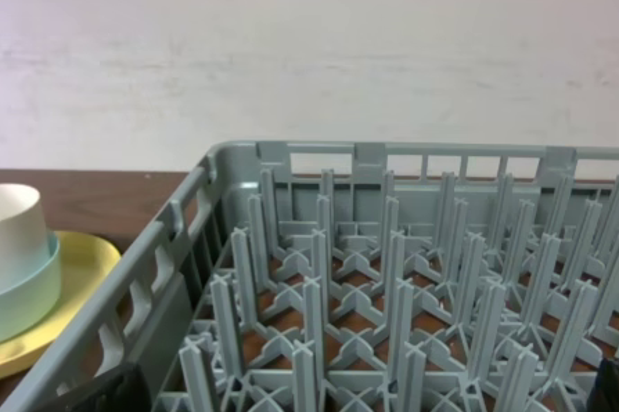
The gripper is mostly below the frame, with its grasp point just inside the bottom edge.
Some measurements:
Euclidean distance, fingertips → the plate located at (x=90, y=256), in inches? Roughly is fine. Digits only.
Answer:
16
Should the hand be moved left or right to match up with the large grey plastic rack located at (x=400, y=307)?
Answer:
right
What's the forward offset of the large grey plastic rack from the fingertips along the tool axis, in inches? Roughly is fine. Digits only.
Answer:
6
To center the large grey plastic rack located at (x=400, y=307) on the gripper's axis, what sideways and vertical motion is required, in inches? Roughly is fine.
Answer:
right 1 and down 3
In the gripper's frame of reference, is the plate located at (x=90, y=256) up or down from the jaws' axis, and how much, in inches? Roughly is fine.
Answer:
down 5
